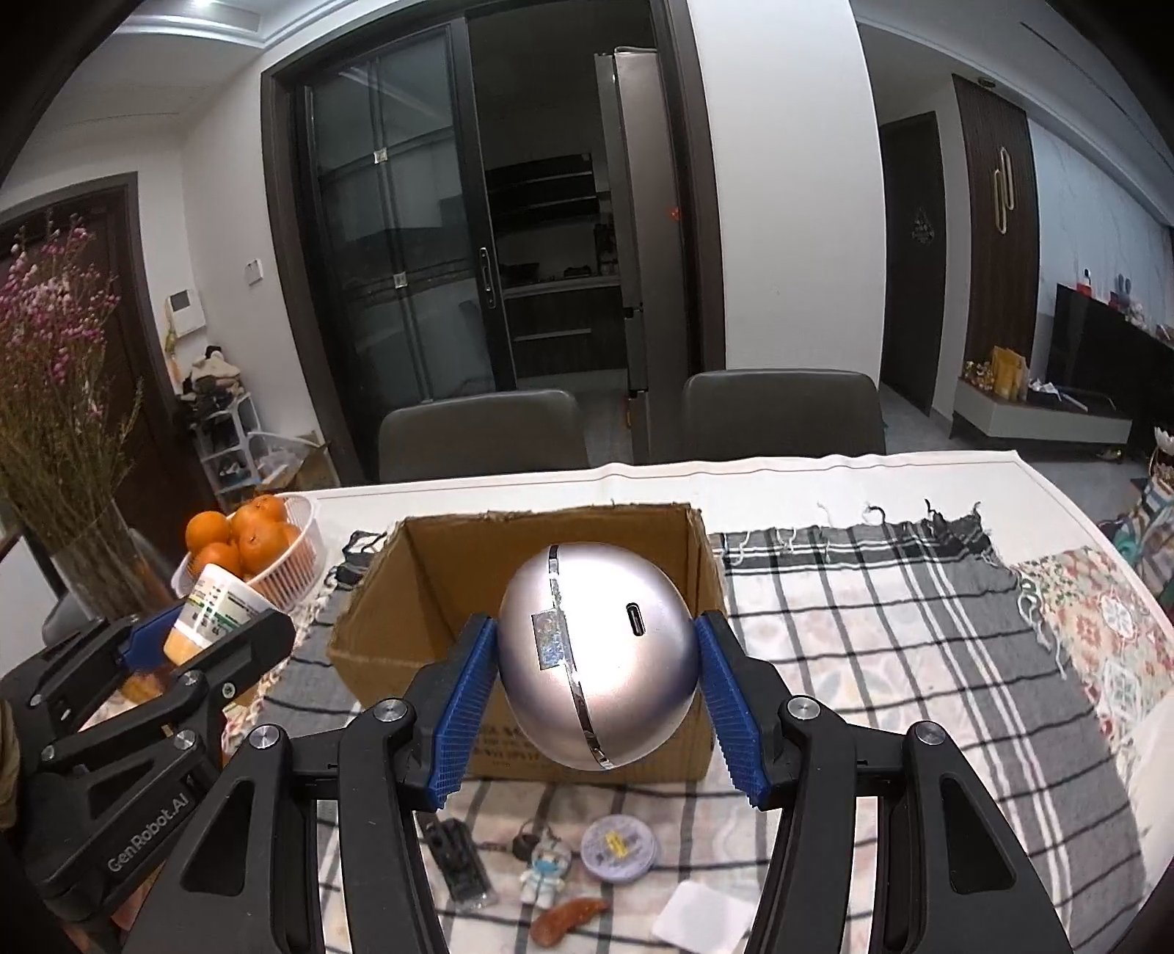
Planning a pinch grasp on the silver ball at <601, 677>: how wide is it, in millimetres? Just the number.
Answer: 49
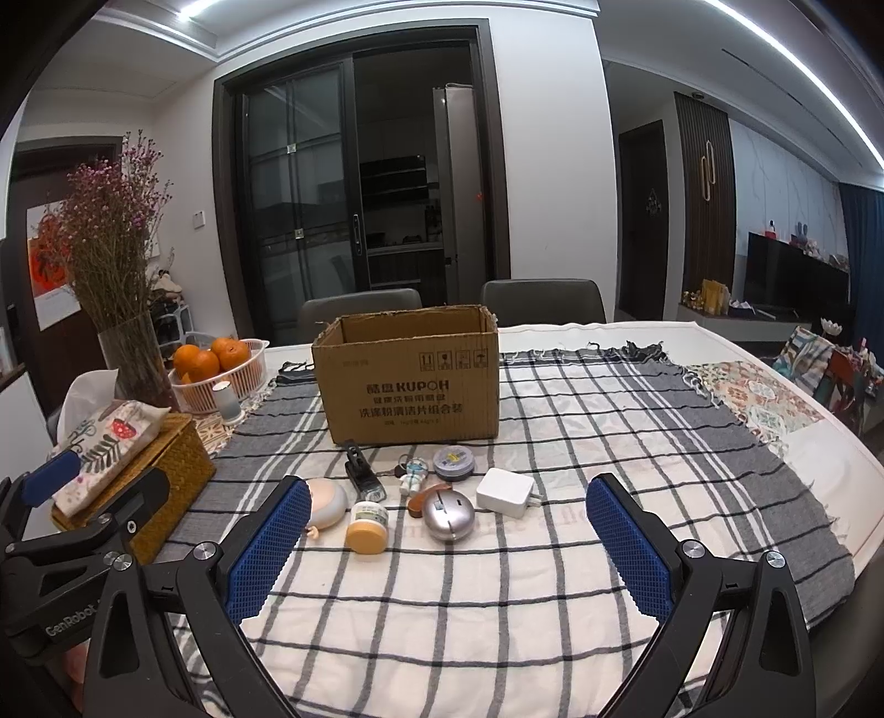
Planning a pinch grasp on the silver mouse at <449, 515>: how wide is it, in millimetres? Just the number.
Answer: 51
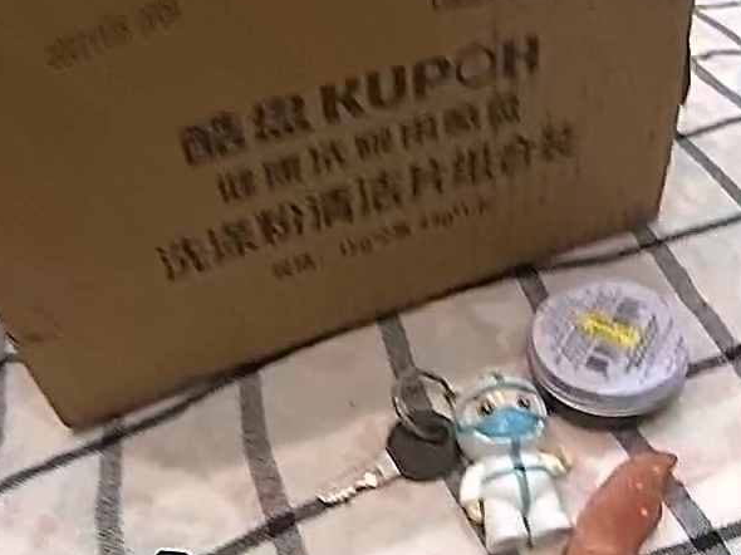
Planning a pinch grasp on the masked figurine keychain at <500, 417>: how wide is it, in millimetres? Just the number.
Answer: 27
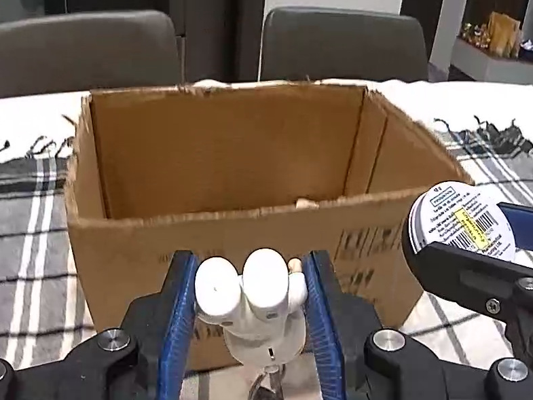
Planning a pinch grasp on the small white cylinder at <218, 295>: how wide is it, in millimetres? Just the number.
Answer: 12
